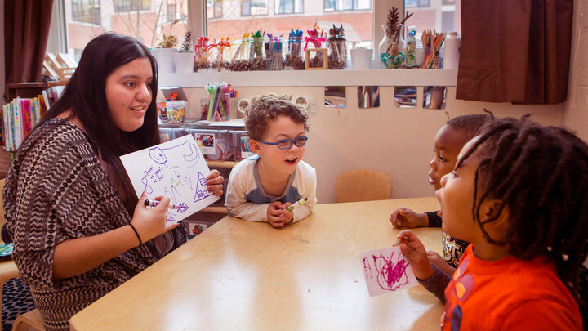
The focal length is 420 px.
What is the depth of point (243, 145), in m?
2.635
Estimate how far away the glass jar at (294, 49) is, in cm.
279.7
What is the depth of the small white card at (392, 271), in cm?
101.1
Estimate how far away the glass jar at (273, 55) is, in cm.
284.6
